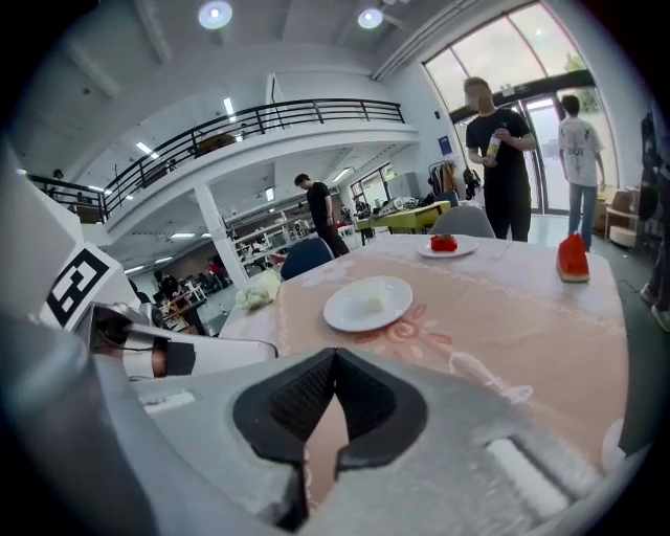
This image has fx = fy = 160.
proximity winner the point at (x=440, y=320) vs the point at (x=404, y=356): point at (x=404, y=356)
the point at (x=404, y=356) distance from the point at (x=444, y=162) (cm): 446
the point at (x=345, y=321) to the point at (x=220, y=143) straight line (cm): 395
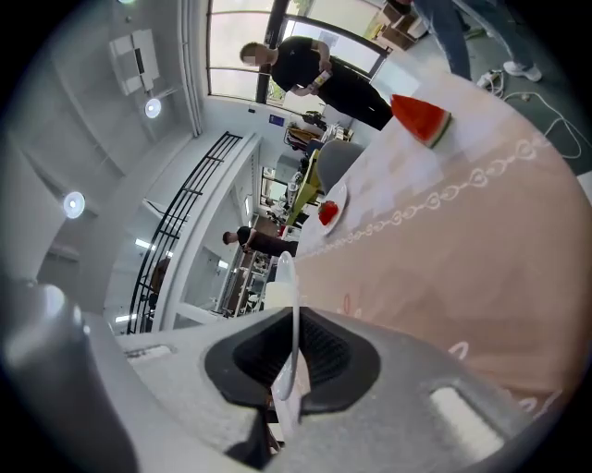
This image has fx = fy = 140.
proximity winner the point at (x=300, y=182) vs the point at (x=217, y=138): point at (x=300, y=182)
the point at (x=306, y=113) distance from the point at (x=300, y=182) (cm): 276
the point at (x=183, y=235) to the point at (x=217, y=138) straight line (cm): 338
